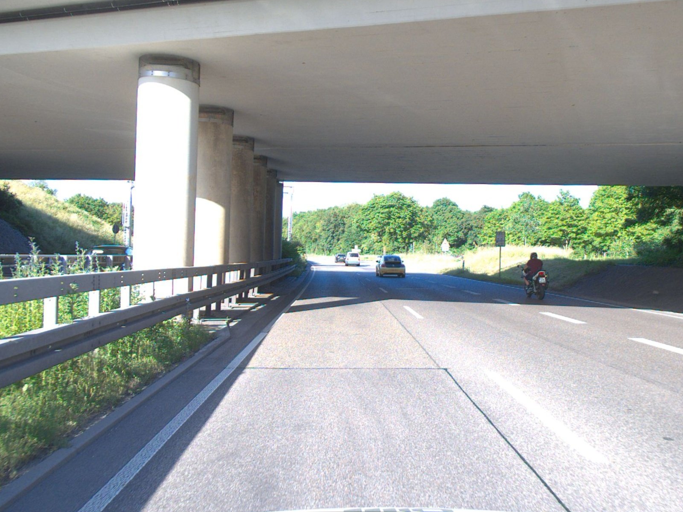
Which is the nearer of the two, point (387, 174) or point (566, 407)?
point (566, 407)

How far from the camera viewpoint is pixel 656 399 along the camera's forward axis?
24.5 feet

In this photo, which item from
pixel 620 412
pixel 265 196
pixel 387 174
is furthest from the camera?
pixel 387 174

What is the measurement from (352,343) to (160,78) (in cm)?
681

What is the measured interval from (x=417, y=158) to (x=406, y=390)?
21011 millimetres

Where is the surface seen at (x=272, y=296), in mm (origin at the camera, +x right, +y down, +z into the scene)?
(-2563, 1435, 25711)

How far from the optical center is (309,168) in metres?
33.6

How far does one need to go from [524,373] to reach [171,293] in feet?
20.8

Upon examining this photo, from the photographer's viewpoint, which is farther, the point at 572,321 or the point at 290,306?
the point at 290,306

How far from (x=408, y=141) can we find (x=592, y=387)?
1684 centimetres

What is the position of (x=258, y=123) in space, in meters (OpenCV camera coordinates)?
(-2.64, -4.02, 22.18)

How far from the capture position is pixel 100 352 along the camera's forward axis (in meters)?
8.05

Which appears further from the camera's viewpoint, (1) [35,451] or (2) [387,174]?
(2) [387,174]

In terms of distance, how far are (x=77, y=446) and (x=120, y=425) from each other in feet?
2.57

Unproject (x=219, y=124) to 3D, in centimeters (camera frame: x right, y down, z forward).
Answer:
(-350, -360, 1995)

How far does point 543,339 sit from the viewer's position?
12920 millimetres

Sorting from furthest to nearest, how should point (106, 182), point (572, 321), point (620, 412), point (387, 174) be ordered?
point (106, 182) → point (387, 174) → point (572, 321) → point (620, 412)

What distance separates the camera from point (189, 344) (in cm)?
1034

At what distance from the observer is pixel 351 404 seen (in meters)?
7.27

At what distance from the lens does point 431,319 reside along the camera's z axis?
17143 mm

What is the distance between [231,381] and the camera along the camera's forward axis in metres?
8.68

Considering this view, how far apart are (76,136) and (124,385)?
21861 mm

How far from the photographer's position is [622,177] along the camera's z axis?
31277mm
